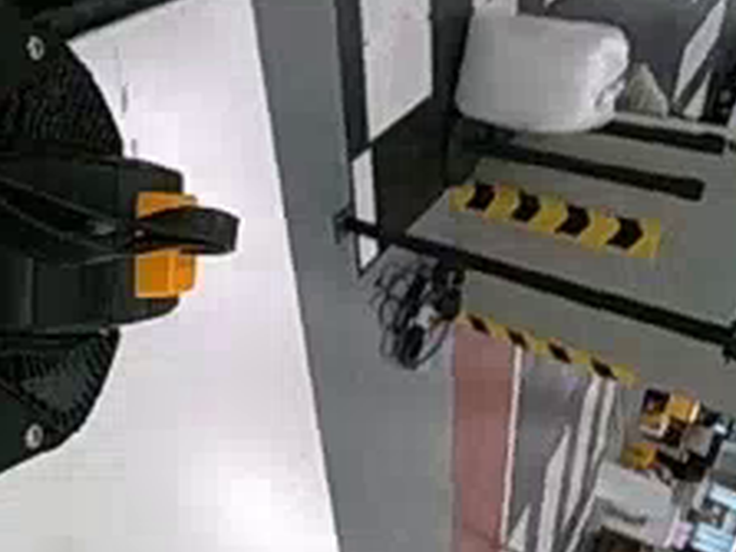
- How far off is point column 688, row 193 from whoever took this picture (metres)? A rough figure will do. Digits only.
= 2.35
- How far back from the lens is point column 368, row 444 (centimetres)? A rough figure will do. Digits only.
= 293
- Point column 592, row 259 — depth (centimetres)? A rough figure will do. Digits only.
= 269
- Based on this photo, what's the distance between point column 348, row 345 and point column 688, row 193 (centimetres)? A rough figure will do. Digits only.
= 124
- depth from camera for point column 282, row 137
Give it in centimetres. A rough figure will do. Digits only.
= 184
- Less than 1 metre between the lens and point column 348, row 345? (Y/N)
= N
